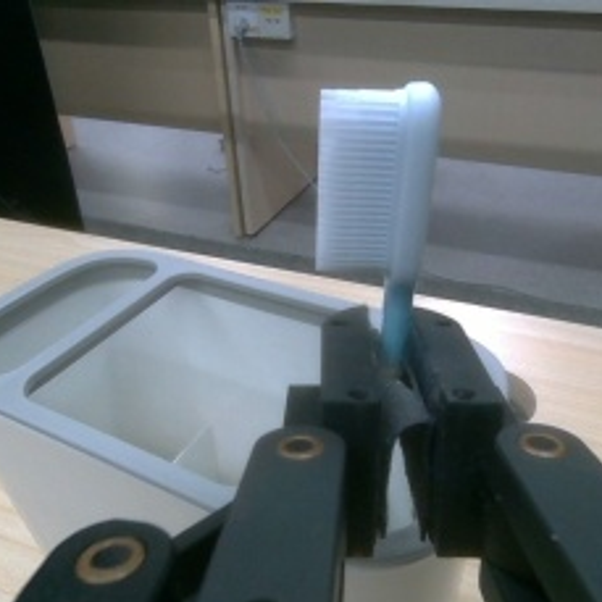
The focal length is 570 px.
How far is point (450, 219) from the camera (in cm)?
197.5
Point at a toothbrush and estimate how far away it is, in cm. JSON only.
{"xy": [382, 169], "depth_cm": 8.7}
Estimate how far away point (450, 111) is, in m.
1.40
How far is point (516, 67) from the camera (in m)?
1.30
